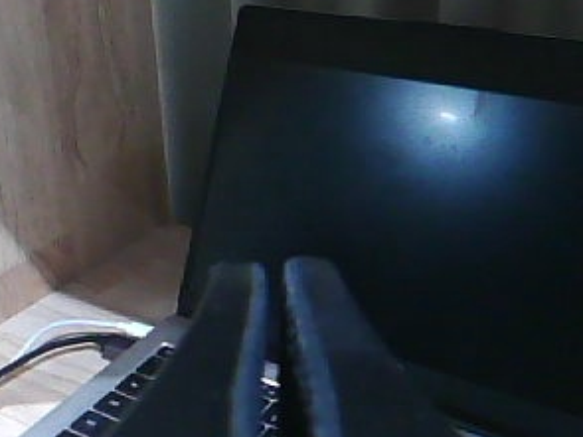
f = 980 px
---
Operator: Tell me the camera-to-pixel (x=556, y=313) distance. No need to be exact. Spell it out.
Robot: Fifty-three centimetres.
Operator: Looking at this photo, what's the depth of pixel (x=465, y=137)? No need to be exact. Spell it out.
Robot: Fifty-six centimetres.
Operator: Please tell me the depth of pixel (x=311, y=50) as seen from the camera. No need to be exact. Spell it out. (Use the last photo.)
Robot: Sixty-two centimetres.
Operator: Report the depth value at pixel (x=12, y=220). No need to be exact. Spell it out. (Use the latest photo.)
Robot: Sixty-six centimetres.
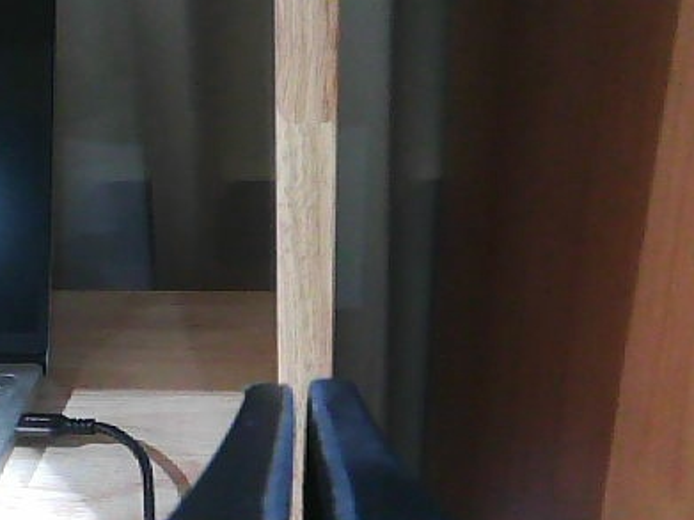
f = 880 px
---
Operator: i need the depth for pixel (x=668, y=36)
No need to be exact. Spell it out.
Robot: Thirty-three centimetres.
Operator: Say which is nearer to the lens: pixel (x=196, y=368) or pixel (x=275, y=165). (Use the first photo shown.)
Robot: Pixel (x=196, y=368).
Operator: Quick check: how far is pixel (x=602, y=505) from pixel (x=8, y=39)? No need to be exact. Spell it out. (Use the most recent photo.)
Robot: Thirty-nine centimetres.
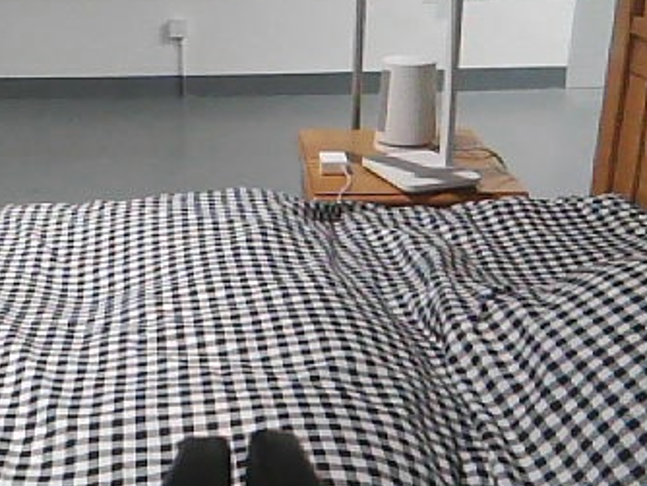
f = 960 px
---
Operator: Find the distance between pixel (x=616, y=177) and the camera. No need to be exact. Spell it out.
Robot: One hundred sixty-four centimetres.
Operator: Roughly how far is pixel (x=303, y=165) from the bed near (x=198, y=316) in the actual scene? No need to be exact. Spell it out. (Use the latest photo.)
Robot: Ninety-five centimetres.
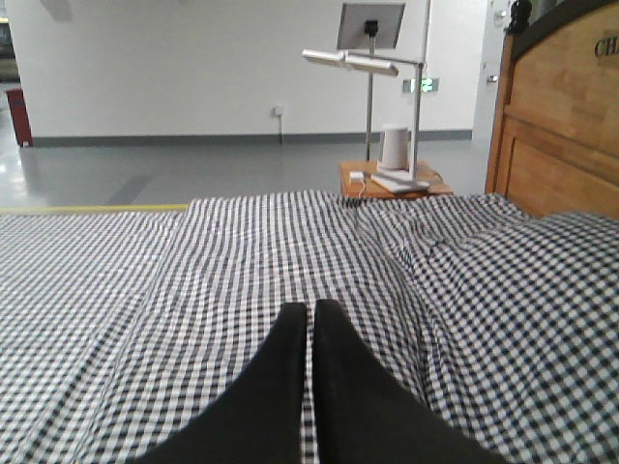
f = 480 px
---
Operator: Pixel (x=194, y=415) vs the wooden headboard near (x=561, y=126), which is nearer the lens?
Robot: Pixel (x=194, y=415).
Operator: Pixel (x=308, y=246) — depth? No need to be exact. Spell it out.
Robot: One hundred ten centimetres.
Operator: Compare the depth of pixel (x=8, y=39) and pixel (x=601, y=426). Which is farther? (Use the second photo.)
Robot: Pixel (x=8, y=39).
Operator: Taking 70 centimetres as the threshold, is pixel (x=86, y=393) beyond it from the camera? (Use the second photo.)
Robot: No.
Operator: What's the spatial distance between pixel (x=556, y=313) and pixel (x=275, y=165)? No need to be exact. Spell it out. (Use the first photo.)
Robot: Nineteen centimetres.
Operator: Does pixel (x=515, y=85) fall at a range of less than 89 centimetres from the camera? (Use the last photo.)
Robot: No.
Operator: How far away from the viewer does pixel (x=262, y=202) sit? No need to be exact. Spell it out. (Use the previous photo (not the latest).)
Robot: One hundred forty-three centimetres.
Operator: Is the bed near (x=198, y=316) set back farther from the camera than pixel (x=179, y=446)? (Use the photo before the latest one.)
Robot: Yes.
